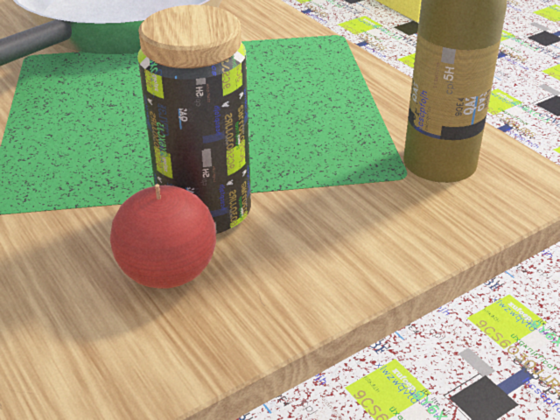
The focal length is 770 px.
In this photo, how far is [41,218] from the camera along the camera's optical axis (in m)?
0.579

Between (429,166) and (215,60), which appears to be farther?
(429,166)

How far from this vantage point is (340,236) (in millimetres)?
561

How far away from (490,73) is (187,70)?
22.8 cm

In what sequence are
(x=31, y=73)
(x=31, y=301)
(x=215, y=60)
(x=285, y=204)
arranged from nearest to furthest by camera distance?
1. (x=215, y=60)
2. (x=31, y=301)
3. (x=285, y=204)
4. (x=31, y=73)

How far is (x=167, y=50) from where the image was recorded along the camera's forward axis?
1.539 ft

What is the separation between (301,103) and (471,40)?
0.677ft

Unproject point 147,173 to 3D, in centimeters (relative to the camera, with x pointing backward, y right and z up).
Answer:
(-62.3, -10.7, 2.9)

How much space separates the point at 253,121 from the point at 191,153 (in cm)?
18.3

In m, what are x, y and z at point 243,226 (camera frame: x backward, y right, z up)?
(-0.571, -0.027, -0.012)

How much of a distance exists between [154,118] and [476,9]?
230 mm

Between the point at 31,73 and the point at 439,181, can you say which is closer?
the point at 439,181

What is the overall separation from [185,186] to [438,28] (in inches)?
8.17

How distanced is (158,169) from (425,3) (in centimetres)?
22.0

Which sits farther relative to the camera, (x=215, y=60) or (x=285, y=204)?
(x=285, y=204)

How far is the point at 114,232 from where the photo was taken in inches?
19.44

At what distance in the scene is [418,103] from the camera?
1.922 ft

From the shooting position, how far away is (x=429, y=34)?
1.801 ft

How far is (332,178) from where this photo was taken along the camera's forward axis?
0.617 metres

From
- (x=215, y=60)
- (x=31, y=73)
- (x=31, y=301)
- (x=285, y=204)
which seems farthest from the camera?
(x=31, y=73)

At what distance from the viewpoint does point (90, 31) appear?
2.473ft

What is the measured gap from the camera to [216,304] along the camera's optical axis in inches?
19.97

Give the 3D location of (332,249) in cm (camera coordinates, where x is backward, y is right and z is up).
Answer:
(-55.0, 3.8, -2.8)
